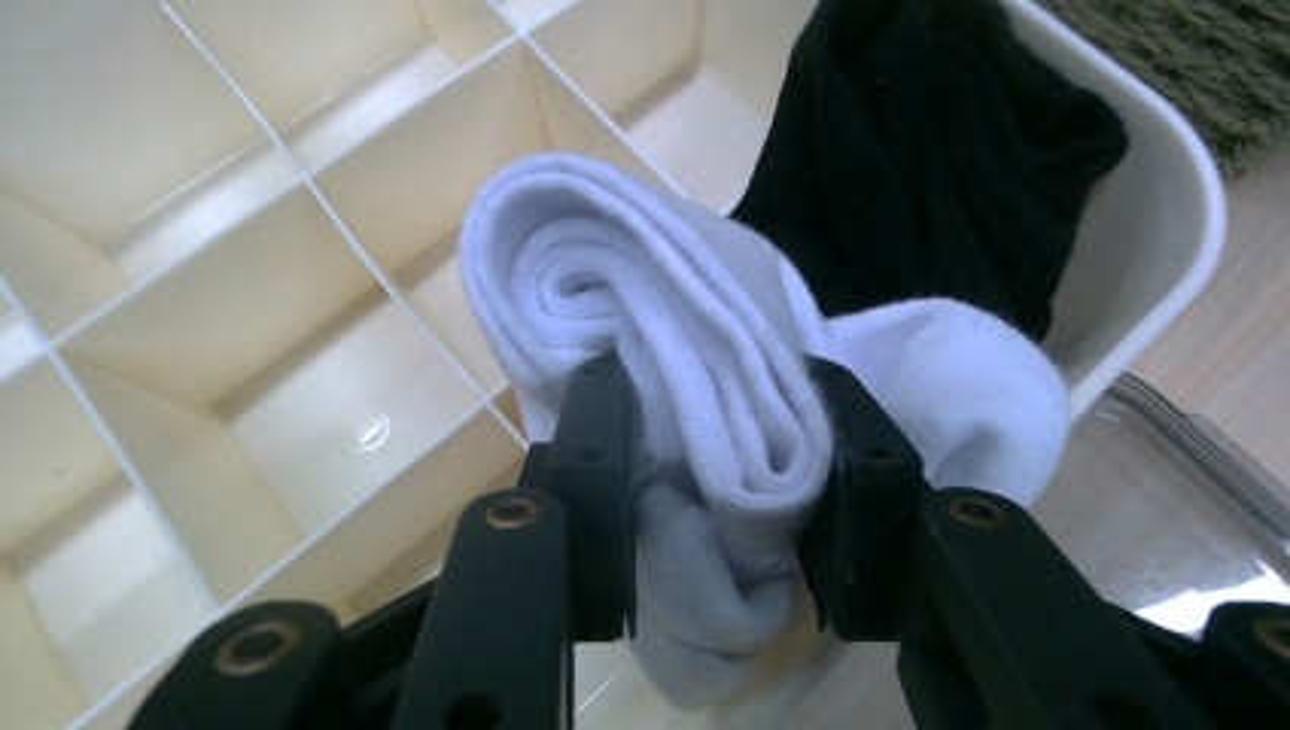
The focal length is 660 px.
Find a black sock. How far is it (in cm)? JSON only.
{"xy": [941, 144], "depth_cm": 11.3}
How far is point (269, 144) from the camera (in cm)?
19.1
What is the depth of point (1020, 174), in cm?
10.7
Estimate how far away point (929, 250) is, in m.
0.110
